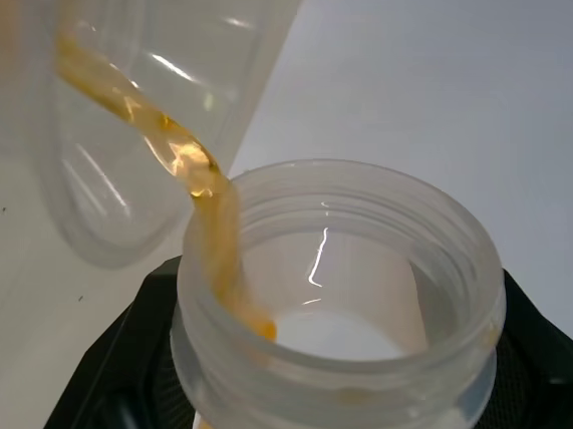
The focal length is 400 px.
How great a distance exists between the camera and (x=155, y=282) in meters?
0.073

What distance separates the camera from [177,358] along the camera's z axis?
0.224 ft

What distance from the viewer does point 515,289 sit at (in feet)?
0.247

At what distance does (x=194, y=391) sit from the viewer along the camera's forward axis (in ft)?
0.219

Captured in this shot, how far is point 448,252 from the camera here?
0.249ft

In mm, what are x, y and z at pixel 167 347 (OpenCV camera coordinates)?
(-20, 22, 65)

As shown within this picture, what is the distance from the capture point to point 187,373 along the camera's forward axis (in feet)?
0.221

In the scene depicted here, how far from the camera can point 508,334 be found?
6.7 cm

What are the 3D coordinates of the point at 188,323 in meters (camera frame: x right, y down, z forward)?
(-0.017, 0.019, 0.068)

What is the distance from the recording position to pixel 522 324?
0.069 meters

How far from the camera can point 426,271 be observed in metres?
0.078

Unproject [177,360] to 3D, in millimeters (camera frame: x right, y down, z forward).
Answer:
(-19, 25, 68)
